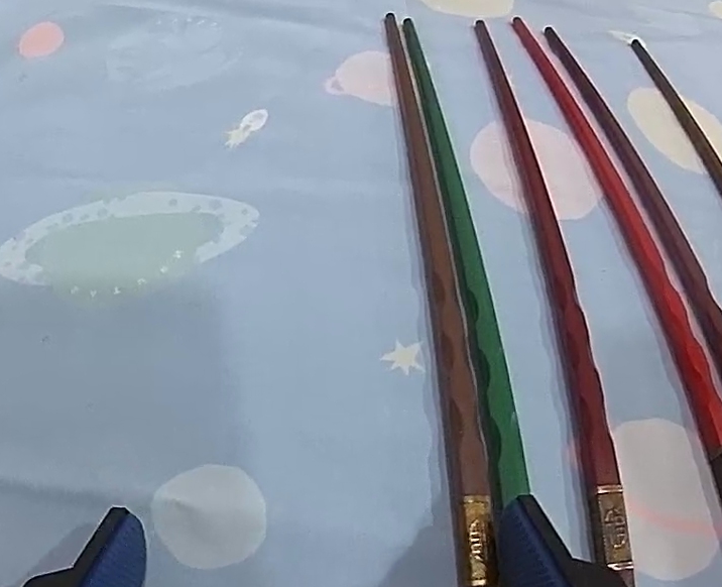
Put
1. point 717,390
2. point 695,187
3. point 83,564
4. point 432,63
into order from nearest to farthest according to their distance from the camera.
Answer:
1. point 83,564
2. point 717,390
3. point 695,187
4. point 432,63

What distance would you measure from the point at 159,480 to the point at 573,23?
26.2cm

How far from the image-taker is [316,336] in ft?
0.495

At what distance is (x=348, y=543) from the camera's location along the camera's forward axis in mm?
122

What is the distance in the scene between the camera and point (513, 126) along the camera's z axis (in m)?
0.206

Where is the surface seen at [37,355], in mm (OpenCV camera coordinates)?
(-81, 14, 140)

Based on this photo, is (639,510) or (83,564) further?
(639,510)

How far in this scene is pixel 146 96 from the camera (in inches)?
8.00

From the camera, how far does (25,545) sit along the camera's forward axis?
11.2 centimetres

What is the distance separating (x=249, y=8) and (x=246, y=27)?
0.018 m

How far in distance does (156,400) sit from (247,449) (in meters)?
0.025

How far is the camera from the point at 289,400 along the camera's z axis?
140 millimetres

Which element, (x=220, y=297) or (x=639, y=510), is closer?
(x=639, y=510)

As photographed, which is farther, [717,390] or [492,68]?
[492,68]

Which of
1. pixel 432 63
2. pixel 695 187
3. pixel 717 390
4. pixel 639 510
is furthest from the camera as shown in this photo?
pixel 432 63

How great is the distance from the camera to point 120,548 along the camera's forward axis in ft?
0.326

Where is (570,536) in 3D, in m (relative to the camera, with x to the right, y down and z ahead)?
(0.048, 0.053, 0.126)

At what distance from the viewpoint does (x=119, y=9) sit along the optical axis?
0.791 ft

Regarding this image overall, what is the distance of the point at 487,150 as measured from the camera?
199 mm

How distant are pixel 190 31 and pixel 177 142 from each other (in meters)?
0.072

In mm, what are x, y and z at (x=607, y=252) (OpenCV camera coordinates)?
(75, -13, 178)

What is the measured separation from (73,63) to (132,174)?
0.078 metres

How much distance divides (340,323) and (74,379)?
2.64 inches
